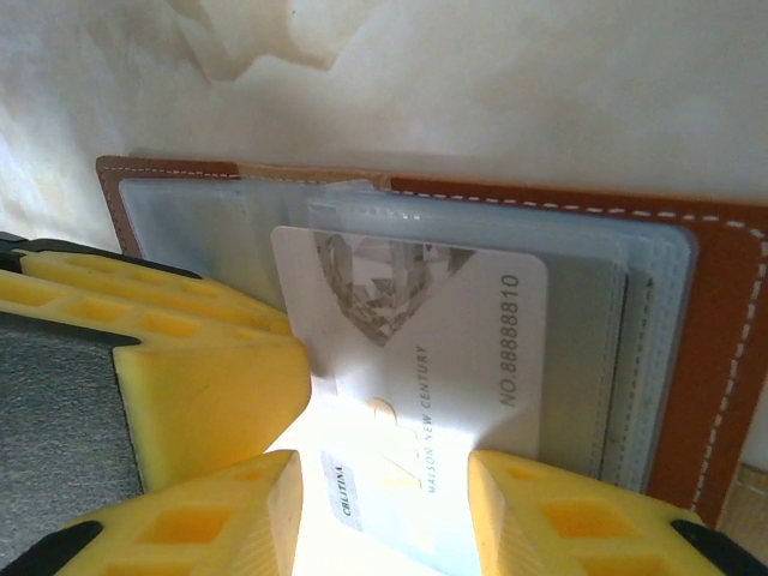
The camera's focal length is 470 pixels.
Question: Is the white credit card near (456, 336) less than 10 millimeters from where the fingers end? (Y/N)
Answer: N

